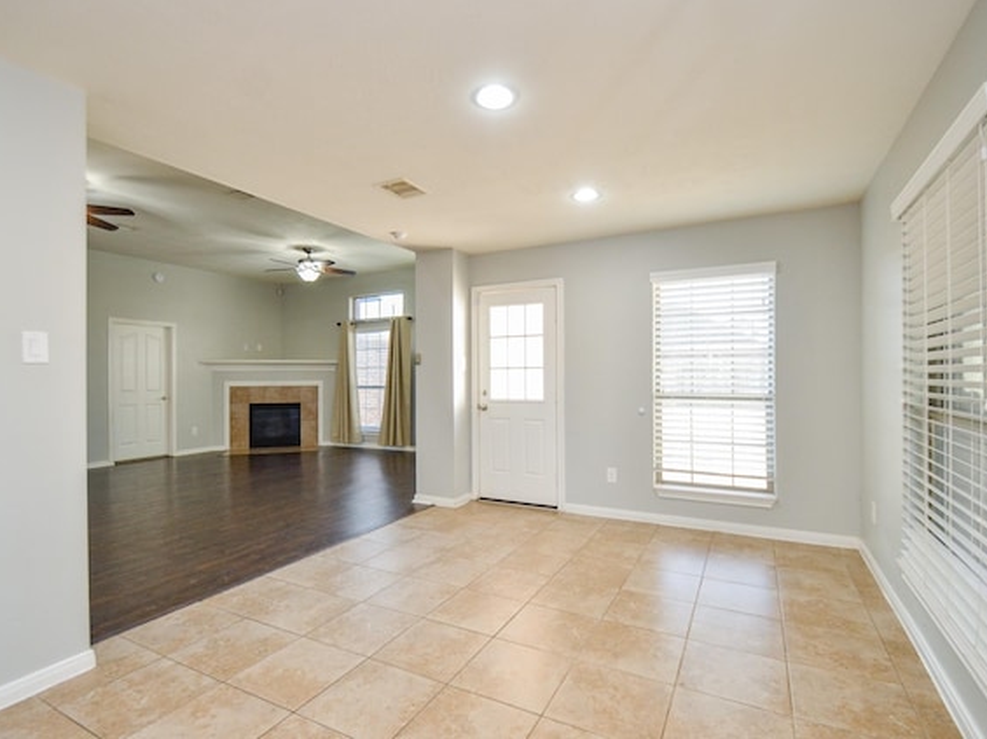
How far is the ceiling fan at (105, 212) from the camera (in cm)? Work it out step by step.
Edges: (86, 208), (135, 214)
True size ≈ 40.0 cm
Apparent size = √((135 - 86)² + (214 - 208)²) = 49 px
Focal length ≈ 500 px
Depth = focal length · true size / apparent size = 500 · 40.0 / 49 = 408.2 cm
